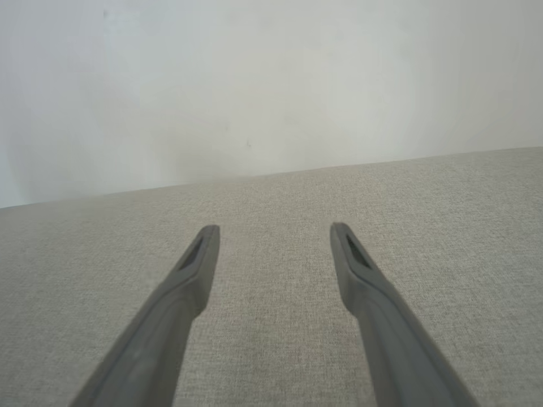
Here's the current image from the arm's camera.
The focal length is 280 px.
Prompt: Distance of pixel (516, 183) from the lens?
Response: 10.1 inches

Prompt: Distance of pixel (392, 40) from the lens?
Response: 17.3 inches

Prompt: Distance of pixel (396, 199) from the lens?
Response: 10.3 inches

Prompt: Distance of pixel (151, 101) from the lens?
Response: 20.6 inches

